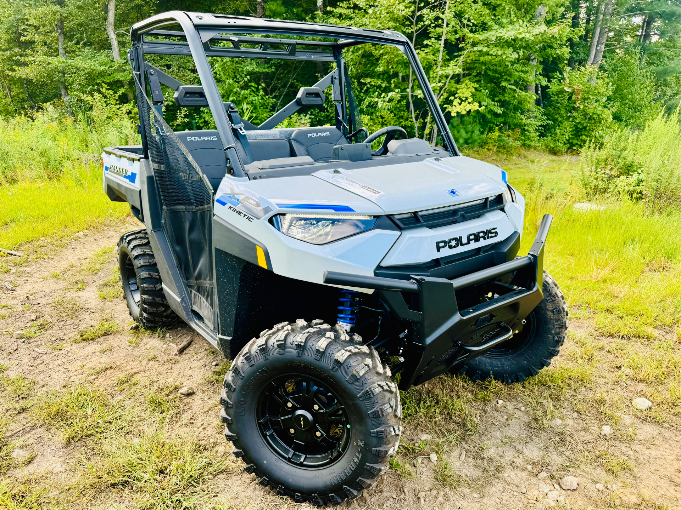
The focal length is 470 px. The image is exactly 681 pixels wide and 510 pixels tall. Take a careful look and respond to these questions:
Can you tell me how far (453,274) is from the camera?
203 cm

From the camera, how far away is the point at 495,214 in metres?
2.24

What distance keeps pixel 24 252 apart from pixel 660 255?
6.76 m

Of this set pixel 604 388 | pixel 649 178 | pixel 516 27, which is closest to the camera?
pixel 604 388

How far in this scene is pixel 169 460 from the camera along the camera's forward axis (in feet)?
7.52

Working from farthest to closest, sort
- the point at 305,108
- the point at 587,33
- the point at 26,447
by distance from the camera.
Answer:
1. the point at 587,33
2. the point at 305,108
3. the point at 26,447

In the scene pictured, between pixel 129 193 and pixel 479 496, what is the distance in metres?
2.87

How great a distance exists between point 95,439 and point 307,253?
1.64 metres

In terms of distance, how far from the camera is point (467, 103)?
877cm

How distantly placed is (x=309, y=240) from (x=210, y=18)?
1.25m

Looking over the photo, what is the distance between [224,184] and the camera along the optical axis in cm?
215

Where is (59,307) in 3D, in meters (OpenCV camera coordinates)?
(-2.43, 0.45, 4.02)

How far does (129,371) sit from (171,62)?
11.4m

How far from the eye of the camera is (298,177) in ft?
7.17

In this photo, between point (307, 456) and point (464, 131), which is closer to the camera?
point (307, 456)

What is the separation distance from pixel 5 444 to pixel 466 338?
2.42 metres

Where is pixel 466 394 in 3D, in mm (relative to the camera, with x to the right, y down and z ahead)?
(766, 850, 2832)

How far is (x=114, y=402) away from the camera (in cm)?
275

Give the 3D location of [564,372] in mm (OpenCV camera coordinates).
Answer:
(1458, 768, 3027)

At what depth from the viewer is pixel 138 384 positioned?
2.93 meters

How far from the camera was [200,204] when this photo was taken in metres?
2.42

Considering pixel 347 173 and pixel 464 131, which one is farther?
pixel 464 131

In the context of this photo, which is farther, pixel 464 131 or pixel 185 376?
pixel 464 131
